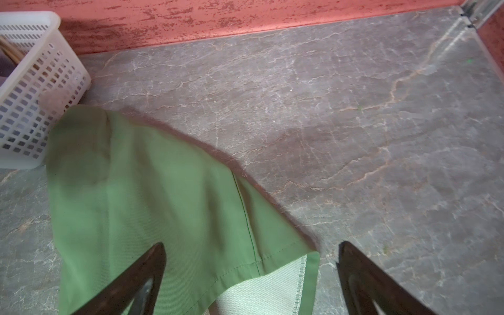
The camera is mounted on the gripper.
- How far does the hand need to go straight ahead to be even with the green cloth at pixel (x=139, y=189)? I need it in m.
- Looks like 0.107 m.
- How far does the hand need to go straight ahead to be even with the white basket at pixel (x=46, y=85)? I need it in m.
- Looks like 0.237 m.
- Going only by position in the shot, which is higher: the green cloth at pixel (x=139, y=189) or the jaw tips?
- The green cloth at pixel (x=139, y=189) is higher in the shot.
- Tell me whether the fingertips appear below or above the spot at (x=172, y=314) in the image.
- The fingertips appear above the spot at (x=172, y=314) in the image.
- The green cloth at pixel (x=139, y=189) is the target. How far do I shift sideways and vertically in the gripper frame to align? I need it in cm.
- Shift 13.3 cm left and 4.2 cm down.
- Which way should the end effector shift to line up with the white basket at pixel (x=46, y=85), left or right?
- The white basket at pixel (x=46, y=85)? left.
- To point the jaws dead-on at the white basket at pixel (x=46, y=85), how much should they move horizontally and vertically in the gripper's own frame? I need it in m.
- You'd move 0.332 m left and 0.052 m up.
